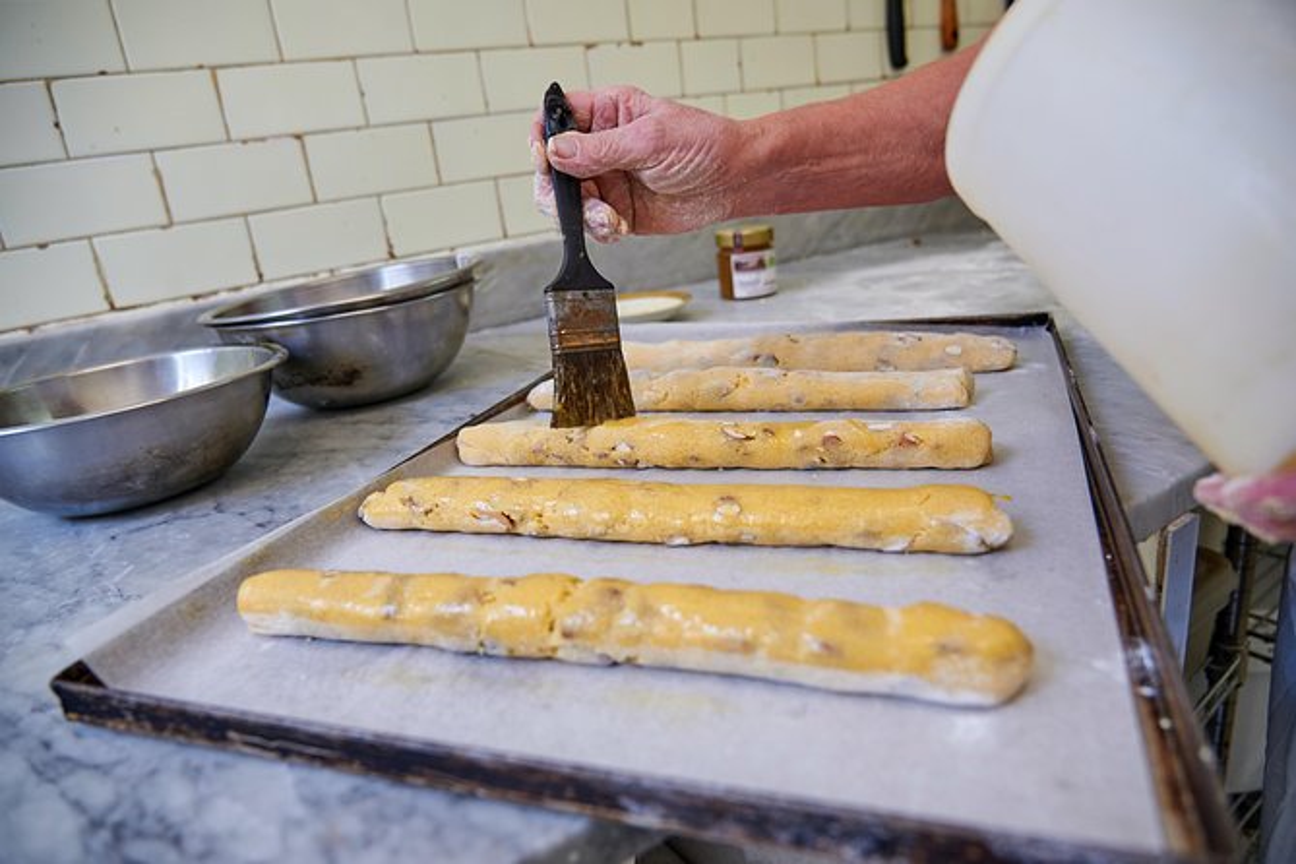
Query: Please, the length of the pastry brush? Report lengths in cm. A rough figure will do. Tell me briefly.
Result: 21 cm or so.
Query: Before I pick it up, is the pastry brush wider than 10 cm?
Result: nope
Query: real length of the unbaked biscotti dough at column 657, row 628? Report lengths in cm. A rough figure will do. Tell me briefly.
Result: 33 cm, roughly.
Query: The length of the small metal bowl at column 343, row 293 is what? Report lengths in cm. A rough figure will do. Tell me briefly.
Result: Roughly 22 cm.
